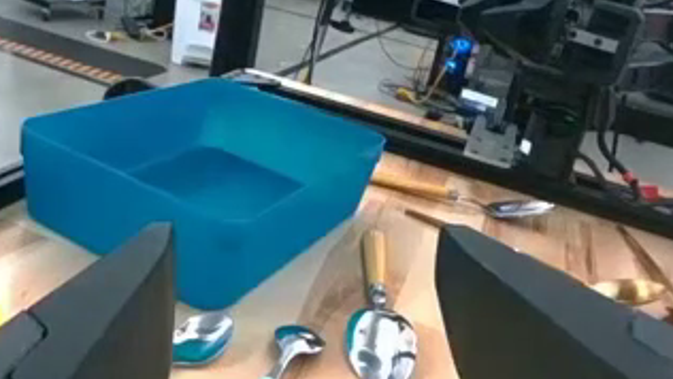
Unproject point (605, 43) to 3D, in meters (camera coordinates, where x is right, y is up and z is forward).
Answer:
(0.204, 0.113, 0.552)

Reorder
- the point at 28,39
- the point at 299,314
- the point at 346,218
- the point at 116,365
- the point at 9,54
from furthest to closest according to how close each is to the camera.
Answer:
the point at 28,39 → the point at 9,54 → the point at 346,218 → the point at 299,314 → the point at 116,365

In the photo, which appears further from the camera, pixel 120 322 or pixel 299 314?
pixel 299 314

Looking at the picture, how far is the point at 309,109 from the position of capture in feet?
2.03

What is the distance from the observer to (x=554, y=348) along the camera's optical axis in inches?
3.05

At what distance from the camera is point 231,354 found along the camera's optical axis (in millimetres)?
389

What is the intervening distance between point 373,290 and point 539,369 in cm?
39.9

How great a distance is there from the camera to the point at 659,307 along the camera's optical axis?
57.3 centimetres

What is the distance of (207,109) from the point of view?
0.65m

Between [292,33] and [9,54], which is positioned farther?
[292,33]

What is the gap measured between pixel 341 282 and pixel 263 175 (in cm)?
17.2

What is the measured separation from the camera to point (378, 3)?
1.15 metres

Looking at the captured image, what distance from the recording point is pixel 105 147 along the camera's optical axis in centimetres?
53.0

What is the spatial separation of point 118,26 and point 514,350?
4739mm

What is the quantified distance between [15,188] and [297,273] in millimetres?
210

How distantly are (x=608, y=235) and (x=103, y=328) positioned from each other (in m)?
0.69

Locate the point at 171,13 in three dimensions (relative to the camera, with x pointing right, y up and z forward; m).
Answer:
(-1.130, 1.198, 4.530)

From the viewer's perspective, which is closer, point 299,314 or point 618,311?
point 618,311

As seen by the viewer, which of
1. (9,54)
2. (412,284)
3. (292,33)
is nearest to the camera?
(412,284)

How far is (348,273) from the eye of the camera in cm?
50.5

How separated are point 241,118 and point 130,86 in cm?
12.8

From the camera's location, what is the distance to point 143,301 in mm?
80

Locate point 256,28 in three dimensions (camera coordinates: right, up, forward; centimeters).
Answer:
(-25.2, 50.1, 210.4)
